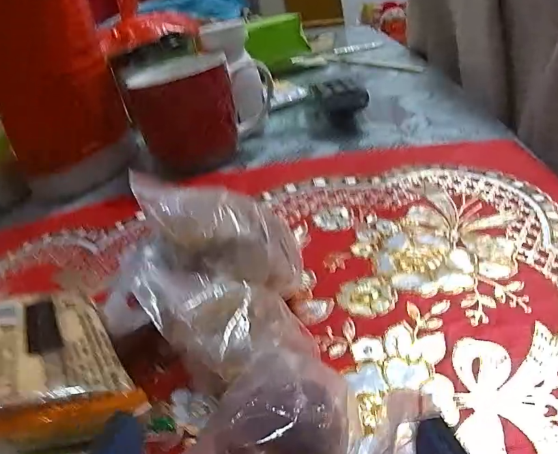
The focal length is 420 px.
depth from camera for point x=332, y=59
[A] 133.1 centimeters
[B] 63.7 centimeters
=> B
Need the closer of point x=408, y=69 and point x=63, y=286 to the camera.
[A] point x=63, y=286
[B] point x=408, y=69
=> A
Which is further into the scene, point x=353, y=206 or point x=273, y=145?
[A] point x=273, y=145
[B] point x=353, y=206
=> A
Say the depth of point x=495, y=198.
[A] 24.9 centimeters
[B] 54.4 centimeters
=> A
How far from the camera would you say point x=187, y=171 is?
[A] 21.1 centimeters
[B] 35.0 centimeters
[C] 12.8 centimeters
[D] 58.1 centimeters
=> B
